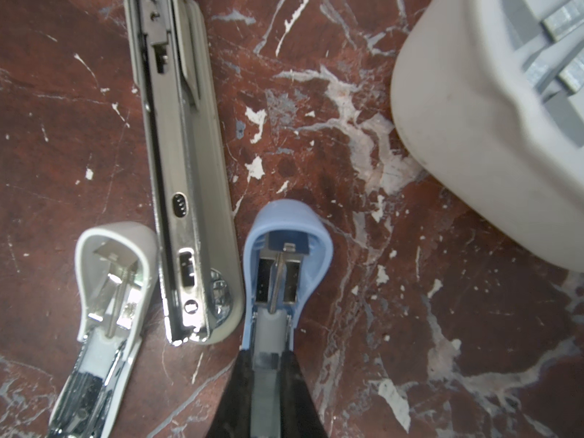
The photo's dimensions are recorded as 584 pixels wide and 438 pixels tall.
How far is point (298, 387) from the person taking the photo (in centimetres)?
7.2

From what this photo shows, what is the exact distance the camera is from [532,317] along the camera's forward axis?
5.70 inches

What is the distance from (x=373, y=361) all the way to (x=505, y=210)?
0.09 metres

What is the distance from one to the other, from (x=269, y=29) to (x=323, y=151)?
0.212ft

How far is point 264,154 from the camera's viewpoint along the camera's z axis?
12.5 cm

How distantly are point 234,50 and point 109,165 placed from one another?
83 mm

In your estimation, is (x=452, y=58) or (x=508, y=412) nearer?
(x=452, y=58)

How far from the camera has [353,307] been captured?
0.13 m

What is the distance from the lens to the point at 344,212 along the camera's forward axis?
0.13 metres

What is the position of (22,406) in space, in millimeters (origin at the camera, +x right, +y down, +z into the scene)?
(-134, 88, 107)

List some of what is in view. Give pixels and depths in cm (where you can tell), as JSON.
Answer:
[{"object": "small blue stapler", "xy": [287, 234]}, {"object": "small white stapler", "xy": [111, 273]}, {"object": "long beige stapler", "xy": [187, 159], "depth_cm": 9.4}]

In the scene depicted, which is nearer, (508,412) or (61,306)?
(61,306)

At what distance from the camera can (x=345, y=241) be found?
5.15 inches

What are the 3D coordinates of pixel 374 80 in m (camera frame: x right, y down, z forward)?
(0.041, -0.066, 0.134)

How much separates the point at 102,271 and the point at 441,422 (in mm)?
176

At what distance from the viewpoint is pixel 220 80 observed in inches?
4.82

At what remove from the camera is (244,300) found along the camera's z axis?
121mm
